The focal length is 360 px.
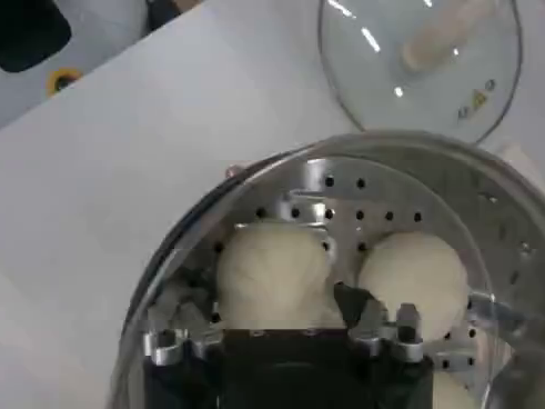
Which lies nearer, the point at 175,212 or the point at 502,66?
the point at 175,212

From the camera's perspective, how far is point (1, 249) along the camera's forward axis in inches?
12.64

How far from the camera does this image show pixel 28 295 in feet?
1.068

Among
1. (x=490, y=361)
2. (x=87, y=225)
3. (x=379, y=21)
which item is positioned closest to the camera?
(x=490, y=361)

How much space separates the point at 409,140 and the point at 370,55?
0.253 m

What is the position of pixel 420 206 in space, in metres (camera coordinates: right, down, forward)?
(0.101, 0.001, 0.253)

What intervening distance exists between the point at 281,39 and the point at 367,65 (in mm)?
107

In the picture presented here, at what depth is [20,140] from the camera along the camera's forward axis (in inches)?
13.02

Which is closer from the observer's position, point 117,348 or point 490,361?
point 490,361

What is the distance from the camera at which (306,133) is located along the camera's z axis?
408 mm

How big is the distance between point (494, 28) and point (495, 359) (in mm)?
435

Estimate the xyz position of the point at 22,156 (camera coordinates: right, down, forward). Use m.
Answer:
(-0.237, -0.046, 0.330)

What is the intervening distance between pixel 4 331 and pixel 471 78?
23.54 inches

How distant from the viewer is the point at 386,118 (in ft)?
1.430

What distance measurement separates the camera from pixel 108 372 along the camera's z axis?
344mm

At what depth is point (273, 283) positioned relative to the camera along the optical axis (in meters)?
0.190

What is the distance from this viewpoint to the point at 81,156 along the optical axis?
13.55 inches

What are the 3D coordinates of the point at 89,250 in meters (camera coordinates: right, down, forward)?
(-0.178, 0.045, 0.342)

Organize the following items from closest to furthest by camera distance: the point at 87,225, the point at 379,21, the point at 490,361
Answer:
the point at 490,361 → the point at 87,225 → the point at 379,21

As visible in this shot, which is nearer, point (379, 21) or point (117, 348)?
point (117, 348)

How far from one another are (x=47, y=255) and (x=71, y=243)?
0.078 ft

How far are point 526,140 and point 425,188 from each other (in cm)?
34.8

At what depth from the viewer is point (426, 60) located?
42.6cm
